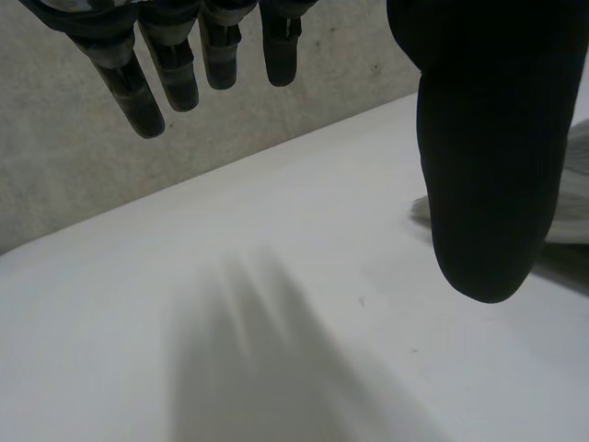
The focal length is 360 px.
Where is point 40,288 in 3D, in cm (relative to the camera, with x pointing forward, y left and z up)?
(40.0, 28.4, -7.2)

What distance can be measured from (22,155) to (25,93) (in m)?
0.095

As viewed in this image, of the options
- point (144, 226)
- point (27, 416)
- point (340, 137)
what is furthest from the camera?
point (340, 137)

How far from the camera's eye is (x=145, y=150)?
632 millimetres

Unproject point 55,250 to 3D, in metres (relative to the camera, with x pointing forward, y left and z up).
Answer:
(0.521, 0.349, -0.038)

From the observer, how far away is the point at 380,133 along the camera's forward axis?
567 mm

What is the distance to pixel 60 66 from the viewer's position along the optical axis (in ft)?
1.809

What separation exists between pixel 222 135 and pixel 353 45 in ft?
1.026

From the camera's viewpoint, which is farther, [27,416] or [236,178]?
[236,178]

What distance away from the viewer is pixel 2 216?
1.930 feet

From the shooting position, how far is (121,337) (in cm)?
26.8

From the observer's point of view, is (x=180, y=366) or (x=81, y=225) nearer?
(x=180, y=366)

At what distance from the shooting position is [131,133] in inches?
24.22

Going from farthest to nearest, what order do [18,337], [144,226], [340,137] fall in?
[340,137] → [144,226] → [18,337]

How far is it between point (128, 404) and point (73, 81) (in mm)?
547

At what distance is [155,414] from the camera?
19.4 centimetres

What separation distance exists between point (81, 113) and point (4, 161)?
14.0cm

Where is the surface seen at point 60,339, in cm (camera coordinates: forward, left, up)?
(29.0, 19.1, -9.4)

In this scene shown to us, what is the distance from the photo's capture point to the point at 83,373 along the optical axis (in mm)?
243

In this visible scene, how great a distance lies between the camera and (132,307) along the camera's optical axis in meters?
0.303

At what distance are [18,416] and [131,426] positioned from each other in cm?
9.0

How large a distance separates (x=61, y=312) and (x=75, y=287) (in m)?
0.047

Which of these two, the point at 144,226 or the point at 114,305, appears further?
the point at 144,226
